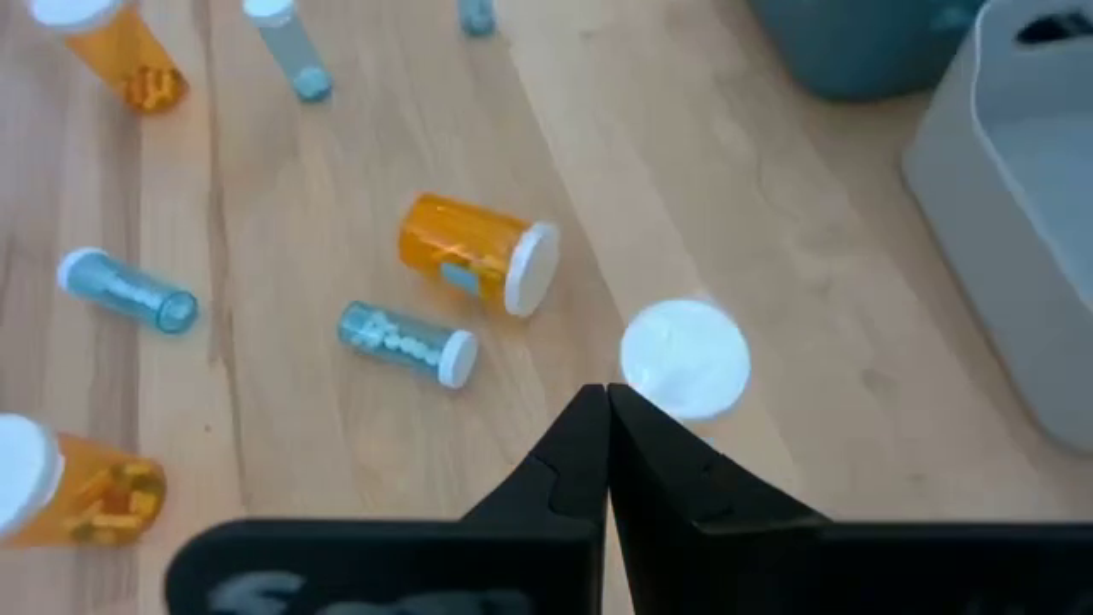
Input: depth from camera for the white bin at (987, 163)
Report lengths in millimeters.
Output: approximately 235 mm
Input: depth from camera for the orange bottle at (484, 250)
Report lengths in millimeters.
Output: approximately 246 mm
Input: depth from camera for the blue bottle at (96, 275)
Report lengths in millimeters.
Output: approximately 270 mm
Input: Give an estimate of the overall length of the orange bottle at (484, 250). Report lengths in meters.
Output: approximately 0.074 m
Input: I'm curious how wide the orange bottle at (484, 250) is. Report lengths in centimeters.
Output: approximately 3.7 cm
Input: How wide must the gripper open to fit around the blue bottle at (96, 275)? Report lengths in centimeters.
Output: approximately 2.3 cm
